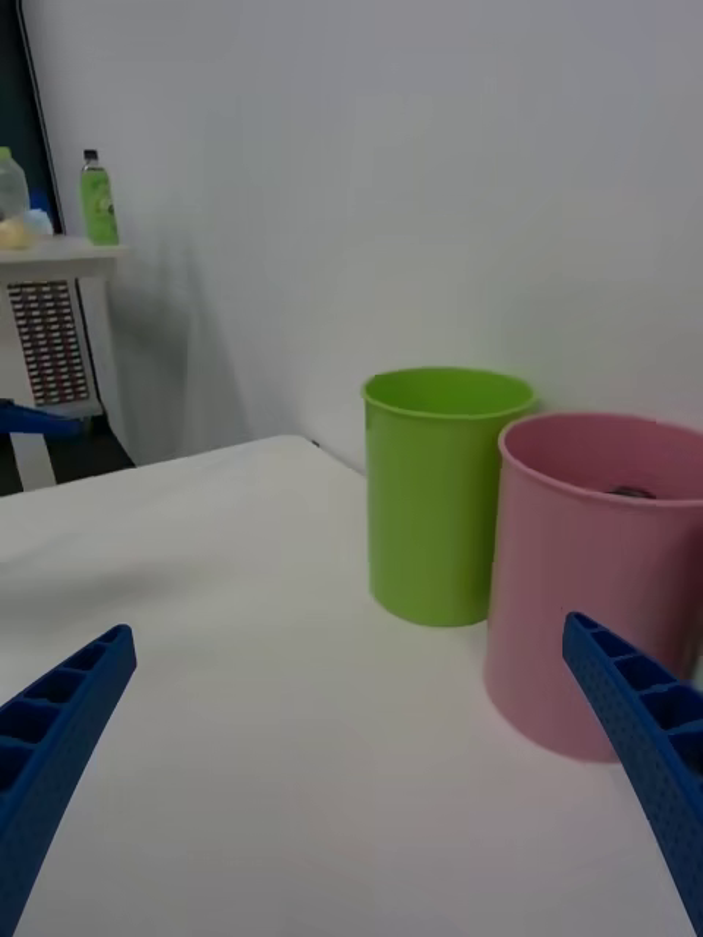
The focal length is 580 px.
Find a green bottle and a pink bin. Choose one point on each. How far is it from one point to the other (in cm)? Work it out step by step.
Green bottle: at (98, 198), depth ≈ 130.9 cm
Pink bin: at (593, 586), depth ≈ 36.7 cm
Offset in the image plane ≈ 101.1 cm
Depth offset = 130.9 − 36.7 = 94.2 cm
Distance = √(offset in the image plane² + depth offset²) = √(101.1² + 94.2²) = 138.2 cm
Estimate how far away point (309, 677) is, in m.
0.510
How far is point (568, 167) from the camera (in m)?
0.493
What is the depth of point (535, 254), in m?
0.544
